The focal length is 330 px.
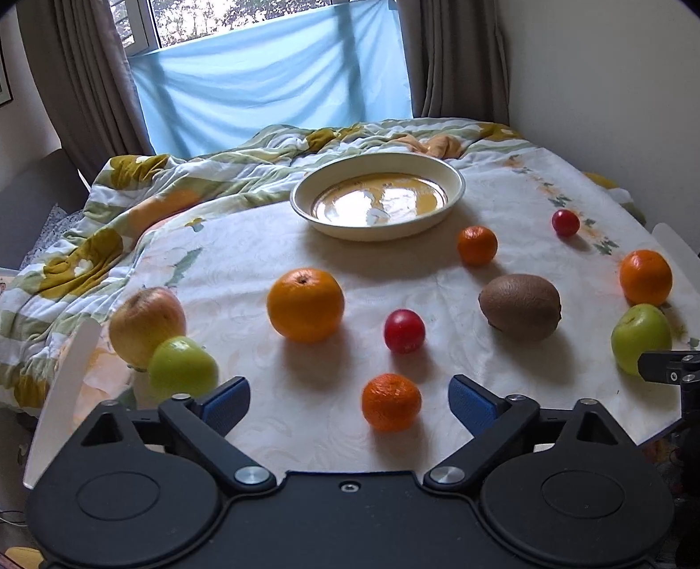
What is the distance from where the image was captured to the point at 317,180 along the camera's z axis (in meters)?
0.41

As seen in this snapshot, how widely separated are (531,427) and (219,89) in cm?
166.5

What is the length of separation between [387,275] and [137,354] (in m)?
0.22

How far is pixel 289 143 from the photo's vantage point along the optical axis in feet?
3.60

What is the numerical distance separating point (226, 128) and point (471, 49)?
1185 millimetres

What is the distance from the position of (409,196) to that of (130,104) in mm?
1418

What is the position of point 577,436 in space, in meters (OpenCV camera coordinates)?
(0.062, 0.040, 0.067)

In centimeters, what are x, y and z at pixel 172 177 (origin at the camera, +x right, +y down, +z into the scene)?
(-53.2, -32.9, 86.3)

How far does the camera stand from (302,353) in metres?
0.24

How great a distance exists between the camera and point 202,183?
0.88 metres

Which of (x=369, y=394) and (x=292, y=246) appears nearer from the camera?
(x=369, y=394)

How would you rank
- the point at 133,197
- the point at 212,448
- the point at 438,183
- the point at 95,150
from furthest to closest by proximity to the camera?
the point at 95,150 > the point at 133,197 > the point at 438,183 > the point at 212,448

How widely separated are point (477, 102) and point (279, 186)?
1074 millimetres

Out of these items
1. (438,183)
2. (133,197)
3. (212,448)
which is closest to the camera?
(212,448)

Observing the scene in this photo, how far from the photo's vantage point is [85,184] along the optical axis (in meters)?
1.21

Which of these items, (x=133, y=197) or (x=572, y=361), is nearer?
(x=572, y=361)

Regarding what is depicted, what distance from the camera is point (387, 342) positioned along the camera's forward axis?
220 millimetres

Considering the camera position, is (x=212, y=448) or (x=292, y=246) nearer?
(x=212, y=448)

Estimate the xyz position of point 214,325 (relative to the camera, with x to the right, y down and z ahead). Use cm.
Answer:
(-11.9, 3.5, 27.4)

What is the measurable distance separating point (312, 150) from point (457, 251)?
955 millimetres

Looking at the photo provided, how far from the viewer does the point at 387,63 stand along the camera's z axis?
1.30 meters

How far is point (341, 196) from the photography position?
399mm

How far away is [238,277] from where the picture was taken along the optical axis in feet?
1.04
